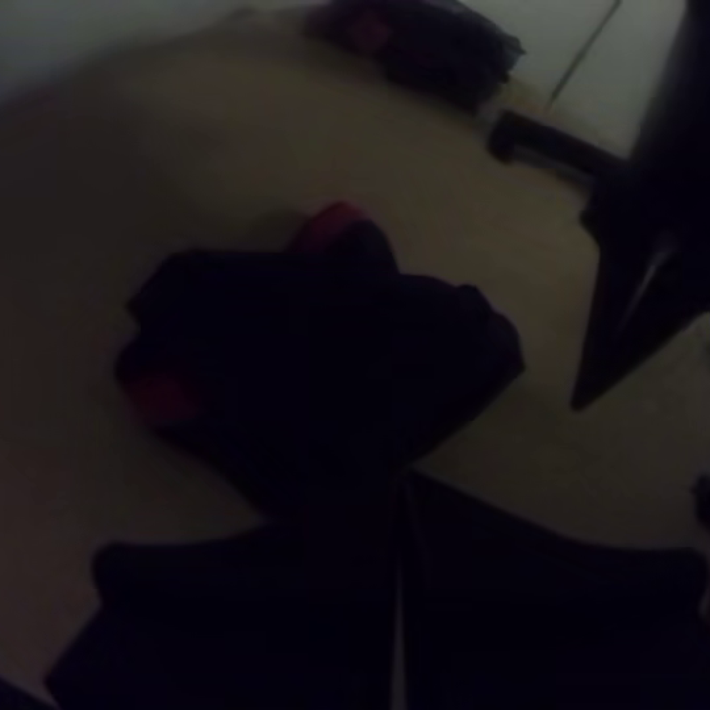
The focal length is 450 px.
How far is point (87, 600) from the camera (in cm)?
15.2
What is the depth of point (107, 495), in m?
0.180
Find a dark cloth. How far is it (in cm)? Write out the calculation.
Location: (313, 363)
Edges: (209, 252), (414, 458)
Span in the image = √((414 − 209)² + (458 − 252)²) = 291 px
True span ≈ 15.6 cm
Distance from the camera = focal length × true span / span in the image = 450 × 15.6 / 291 = 24.1 cm
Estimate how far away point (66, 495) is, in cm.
17.1
